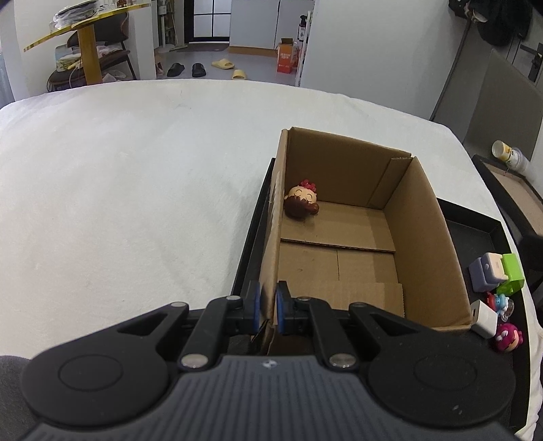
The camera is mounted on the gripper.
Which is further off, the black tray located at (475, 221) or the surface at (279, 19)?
The surface at (279, 19) is more distant.

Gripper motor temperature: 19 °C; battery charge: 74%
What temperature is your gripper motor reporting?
My gripper motor is reporting 19 °C.

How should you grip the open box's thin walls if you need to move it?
Gently, so the cardboard doesn't crumple

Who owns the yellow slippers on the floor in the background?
I can't tell from the photo

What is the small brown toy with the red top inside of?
The open cardboard box

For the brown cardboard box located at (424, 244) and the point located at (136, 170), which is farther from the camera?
The point located at (136, 170), by depth.

